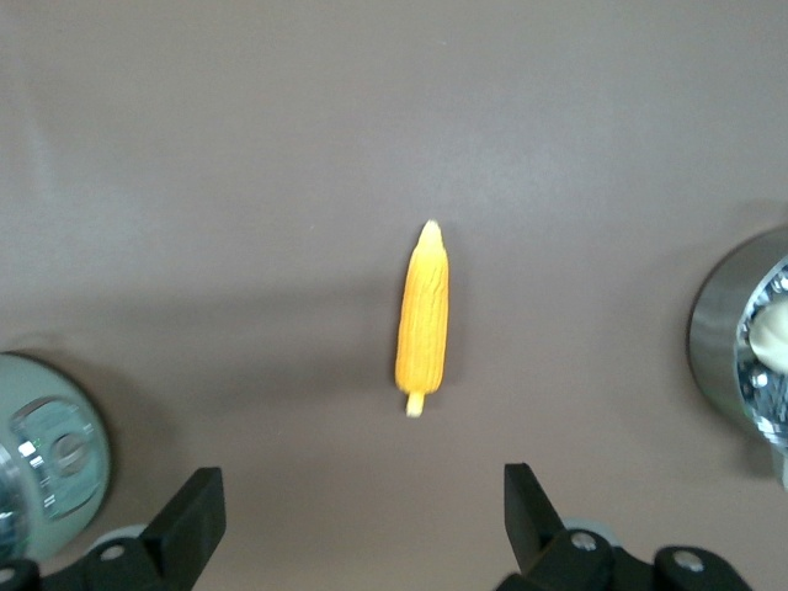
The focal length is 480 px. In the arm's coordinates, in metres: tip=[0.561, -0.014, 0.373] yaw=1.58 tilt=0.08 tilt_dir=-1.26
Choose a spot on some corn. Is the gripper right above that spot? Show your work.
Corn: pixel (425, 301)
Spot straight below the gripper: (407, 310)
Offset right in the picture ≈ 0.018 m
Offset up in the picture ≈ 0.011 m
Picture right, in the arm's axes = (cos(yaw), sin(yaw)) = (cos(1.58), sin(1.58)) = (-0.009, 1.000)
Picture up, in the arm's axes = (-sin(yaw), cos(yaw)) = (-1.000, -0.009)
Move = offset right * picture right + offset up * picture up = 0.018 * (-0.009, 1.000) + 0.011 * (-1.000, -0.009) = (-0.011, 0.018) m
New position = tip + move = (0.561, -0.014) + (-0.011, 0.018) = (0.550, 0.004) m
Length of the move = sqrt((-0.011)^2 + 0.018^2) = 0.021 m
Lined up (within 0.02 m)? 0.021 >= 0.02, so no
